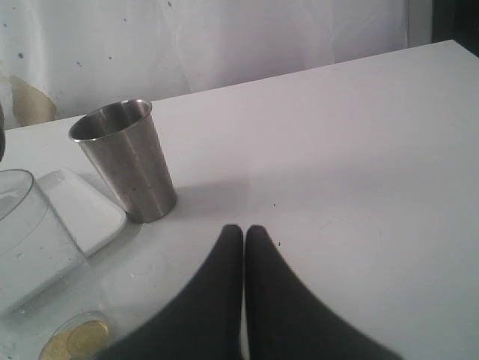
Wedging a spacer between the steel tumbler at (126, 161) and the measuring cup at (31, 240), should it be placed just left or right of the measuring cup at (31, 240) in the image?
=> right
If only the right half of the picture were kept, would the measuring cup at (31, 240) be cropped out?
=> yes
